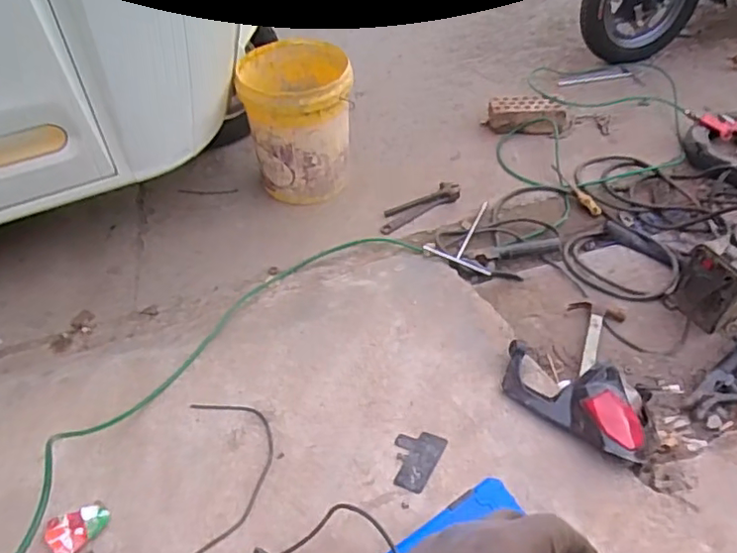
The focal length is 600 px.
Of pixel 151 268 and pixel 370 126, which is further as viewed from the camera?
pixel 370 126

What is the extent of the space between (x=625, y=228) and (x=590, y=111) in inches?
21.19

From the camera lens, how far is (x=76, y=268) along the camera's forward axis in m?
1.525

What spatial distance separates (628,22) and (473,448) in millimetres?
1641

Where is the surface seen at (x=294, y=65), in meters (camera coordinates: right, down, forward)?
(-0.198, -0.563, 1.600)

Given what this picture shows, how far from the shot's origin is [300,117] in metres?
1.470

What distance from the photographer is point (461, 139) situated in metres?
1.866

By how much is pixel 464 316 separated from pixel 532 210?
0.502 metres

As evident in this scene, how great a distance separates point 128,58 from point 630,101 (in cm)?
154.7

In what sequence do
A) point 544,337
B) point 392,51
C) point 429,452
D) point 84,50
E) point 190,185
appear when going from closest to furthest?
point 429,452
point 84,50
point 544,337
point 190,185
point 392,51

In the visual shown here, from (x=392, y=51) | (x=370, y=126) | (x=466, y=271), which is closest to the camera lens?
(x=466, y=271)

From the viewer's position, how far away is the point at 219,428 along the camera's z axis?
3.580 ft

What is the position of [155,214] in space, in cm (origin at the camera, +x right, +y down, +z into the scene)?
(-59.7, -17.3, 166.4)

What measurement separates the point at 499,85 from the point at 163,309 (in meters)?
1.345

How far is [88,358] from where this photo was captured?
1.301m

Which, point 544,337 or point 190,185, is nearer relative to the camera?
point 544,337

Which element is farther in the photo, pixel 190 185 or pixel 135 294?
pixel 190 185

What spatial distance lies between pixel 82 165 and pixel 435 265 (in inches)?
32.79

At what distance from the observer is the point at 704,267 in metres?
1.287

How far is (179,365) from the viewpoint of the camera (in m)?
1.241

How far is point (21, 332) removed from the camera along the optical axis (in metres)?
1.358

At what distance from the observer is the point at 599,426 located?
3.283 ft

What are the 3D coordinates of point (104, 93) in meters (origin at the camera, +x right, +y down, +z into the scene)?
(-0.536, -0.371, 1.207)
